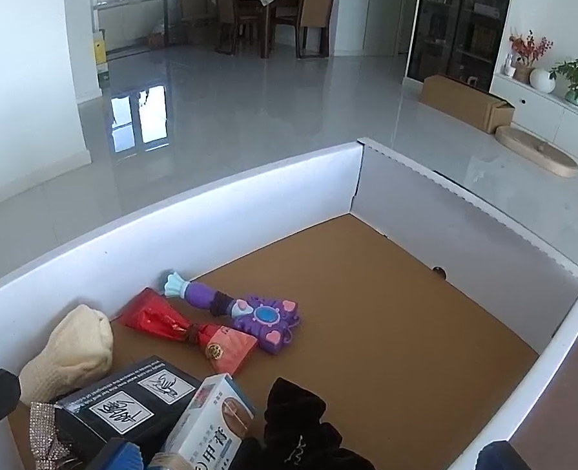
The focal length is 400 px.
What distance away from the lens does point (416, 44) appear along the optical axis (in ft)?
9.80

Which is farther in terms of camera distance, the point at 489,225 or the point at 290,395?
the point at 489,225

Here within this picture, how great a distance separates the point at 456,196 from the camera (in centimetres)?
36.9

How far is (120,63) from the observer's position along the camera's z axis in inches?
154.18

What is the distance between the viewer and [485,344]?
13.00 inches

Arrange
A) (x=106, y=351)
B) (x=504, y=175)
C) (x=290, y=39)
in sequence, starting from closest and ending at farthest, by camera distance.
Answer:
(x=106, y=351)
(x=504, y=175)
(x=290, y=39)

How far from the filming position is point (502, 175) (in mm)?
1904

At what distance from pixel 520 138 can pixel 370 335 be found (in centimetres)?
248.7

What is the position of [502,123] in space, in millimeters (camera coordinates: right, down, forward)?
(1430, -846, 2390)

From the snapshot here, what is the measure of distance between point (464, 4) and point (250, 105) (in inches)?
71.96

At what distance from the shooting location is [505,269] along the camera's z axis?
1.116 feet

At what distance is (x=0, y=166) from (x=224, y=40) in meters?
3.19

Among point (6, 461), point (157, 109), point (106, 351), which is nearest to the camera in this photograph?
point (6, 461)

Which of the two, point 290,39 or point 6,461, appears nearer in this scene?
point 6,461

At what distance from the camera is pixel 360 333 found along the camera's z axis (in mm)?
338

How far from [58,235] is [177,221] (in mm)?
1334

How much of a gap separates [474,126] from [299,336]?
260.3 centimetres

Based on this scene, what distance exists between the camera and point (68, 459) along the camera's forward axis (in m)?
0.19

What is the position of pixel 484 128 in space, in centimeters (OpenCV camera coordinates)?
(128.1, -77.6, 239.0)

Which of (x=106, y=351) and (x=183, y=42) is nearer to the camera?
(x=106, y=351)

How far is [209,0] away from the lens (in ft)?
13.50

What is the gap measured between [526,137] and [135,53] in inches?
168.34

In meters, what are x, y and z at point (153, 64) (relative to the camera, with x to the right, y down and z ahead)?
(-1.397, -1.855, 3.745)
